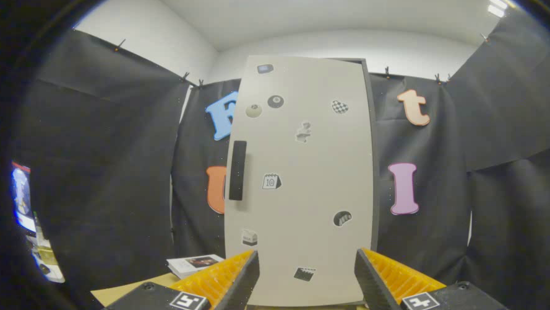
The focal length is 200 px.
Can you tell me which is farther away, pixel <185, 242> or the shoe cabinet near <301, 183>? pixel <185, 242>
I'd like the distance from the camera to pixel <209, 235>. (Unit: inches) 43.9 inches
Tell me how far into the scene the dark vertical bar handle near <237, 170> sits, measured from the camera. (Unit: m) 0.506 metres
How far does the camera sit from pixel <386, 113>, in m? 1.027 metres
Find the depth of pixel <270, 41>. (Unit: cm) 201.6 centimetres
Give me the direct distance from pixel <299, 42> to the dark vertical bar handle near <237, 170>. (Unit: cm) 202.2 centimetres
